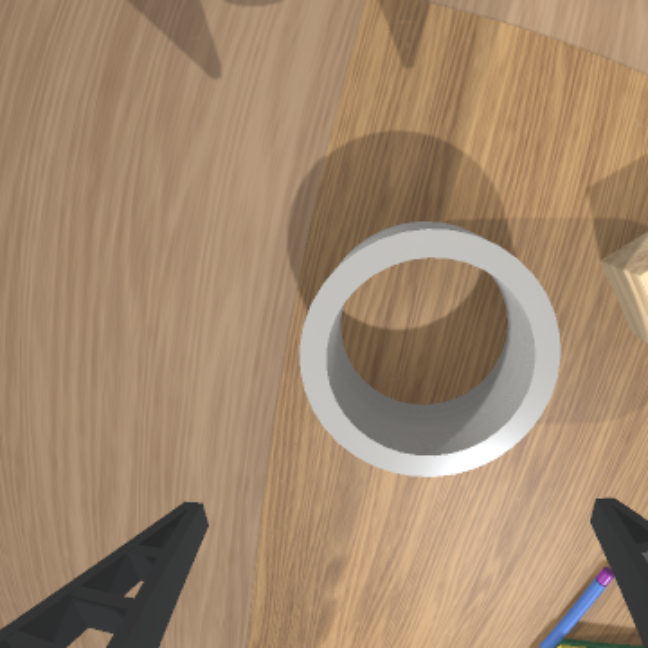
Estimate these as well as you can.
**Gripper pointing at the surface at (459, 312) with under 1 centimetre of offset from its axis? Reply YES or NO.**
NO

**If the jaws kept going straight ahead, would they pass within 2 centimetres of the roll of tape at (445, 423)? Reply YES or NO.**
NO

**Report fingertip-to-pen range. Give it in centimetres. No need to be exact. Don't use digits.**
twenty-five centimetres

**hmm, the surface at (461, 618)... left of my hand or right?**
right

